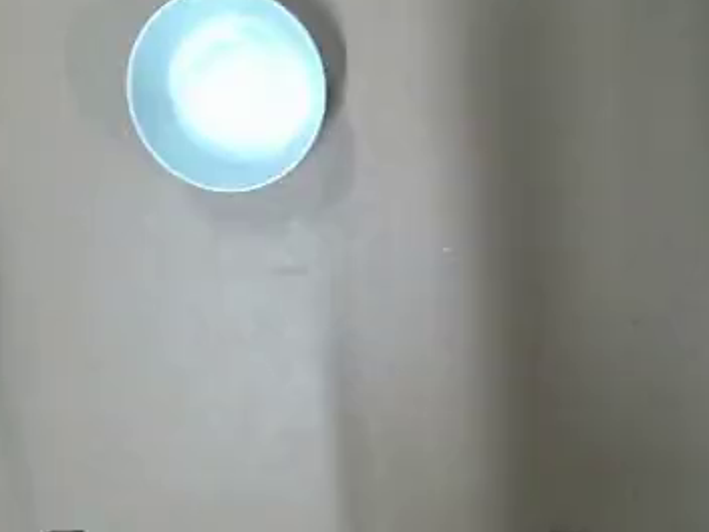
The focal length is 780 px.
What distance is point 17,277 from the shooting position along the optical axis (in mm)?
559

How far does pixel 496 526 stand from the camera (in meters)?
0.576

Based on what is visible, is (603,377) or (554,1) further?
(603,377)

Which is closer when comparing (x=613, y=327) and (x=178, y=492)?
(x=613, y=327)

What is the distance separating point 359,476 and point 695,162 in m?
0.320

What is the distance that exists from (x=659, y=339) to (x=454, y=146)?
0.639ft

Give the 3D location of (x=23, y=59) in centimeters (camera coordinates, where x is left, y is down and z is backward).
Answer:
(21.9, -13.6, -52.2)

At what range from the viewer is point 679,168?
505 millimetres

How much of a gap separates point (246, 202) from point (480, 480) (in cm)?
26.2

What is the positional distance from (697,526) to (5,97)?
1.889 feet

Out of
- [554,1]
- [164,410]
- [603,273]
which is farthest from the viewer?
[164,410]

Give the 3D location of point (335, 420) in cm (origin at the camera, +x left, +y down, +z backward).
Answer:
(1.4, 11.2, -56.6)

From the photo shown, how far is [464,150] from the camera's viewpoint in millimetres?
513

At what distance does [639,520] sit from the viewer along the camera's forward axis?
0.566m

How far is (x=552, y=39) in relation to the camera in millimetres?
492

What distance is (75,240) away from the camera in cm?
54.9

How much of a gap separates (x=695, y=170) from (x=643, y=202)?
0.038m

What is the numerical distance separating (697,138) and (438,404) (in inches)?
9.78

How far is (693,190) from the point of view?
50.7 cm

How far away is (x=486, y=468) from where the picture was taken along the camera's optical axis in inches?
22.25

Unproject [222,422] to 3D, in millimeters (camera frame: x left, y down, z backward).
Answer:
(97, 115, -574)

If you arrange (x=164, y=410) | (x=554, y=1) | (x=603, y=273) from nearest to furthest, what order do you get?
(x=554, y=1), (x=603, y=273), (x=164, y=410)

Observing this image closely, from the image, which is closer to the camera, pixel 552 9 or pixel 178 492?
pixel 552 9
